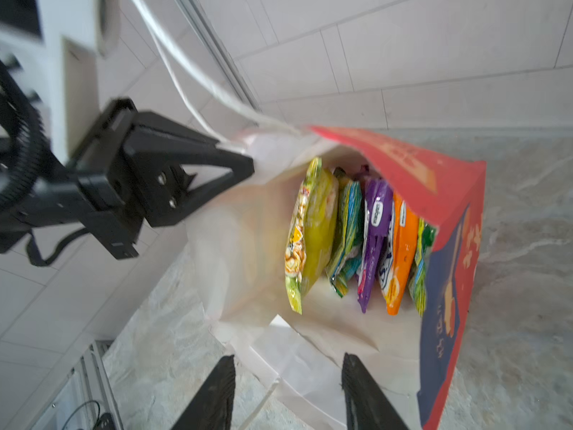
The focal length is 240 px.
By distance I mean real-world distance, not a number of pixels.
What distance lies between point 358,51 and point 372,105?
102 millimetres

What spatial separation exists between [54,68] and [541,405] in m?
0.43

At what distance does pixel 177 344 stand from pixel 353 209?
17.71 inches

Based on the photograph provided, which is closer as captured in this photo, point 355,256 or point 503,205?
point 355,256

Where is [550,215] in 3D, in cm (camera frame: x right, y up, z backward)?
(32.7, -0.1, -29.3)

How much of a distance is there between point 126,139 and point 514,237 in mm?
423

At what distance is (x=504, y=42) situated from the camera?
33.5 centimetres

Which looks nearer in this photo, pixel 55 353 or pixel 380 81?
pixel 380 81

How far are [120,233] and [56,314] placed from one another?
61.1cm

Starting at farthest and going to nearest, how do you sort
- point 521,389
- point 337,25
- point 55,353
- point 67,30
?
point 55,353 > point 337,25 > point 521,389 > point 67,30

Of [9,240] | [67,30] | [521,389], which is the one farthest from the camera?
[521,389]

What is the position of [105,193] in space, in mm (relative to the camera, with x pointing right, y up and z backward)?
(-110, 12, -148)

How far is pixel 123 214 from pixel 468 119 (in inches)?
20.81

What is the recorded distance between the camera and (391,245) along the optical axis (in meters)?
0.23

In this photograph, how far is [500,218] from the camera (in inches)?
12.54

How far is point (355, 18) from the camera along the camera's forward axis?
42.2 centimetres

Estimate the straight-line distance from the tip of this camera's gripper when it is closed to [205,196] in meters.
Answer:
0.14

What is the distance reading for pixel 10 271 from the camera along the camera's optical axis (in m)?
0.50

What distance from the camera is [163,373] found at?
1.512ft

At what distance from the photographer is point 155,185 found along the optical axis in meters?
0.17

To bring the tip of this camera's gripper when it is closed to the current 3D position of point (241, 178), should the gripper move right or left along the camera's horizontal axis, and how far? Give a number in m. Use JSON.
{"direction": "left", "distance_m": 0.037}

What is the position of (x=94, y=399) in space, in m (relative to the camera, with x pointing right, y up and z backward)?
(-0.422, -0.376, -0.512)

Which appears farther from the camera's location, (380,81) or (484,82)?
(380,81)

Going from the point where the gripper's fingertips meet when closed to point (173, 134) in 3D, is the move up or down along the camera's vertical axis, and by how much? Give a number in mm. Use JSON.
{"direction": "up", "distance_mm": 107}

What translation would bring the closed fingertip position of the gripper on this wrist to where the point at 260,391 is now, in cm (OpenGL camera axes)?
(-4.0, -18.9, -25.3)

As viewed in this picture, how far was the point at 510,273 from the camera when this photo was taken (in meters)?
0.28

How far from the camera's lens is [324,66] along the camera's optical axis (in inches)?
20.69
